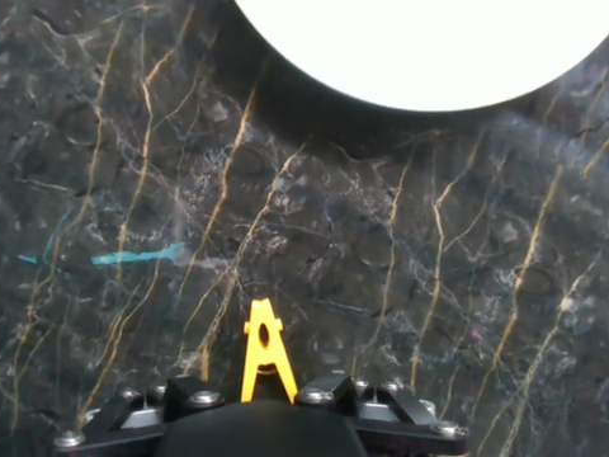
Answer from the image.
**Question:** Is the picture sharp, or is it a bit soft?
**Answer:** It's a bit soft, and the white area at the top looks overexposed.

**Question:** is the clamp @ column 264, row 348 closer than 10 centimetres to the camera
**Answer:** no

**Question:** I want to know how far the surface at column 453, row 154 is from the surface at column 454, row 140. Give it in centimeters. Reply in plain English.
**Answer:** Roughly 0.7 centimetres.

**Question:** How far would I have to move to get from the surface at column 118, row 46 to the clamp @ column 264, row 348 in a straight line (centimeters)? Reply in plain English.
**Answer:** Somewhere around 15.6 centimetres.

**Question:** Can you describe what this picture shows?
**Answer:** A yellow clip-like object sits by the dark gripper at the bottom edge, over a dark marble-patterned surface with gold and white veins, with part of a bright white round object at the top.

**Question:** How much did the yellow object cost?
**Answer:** Can't tell from the photo.

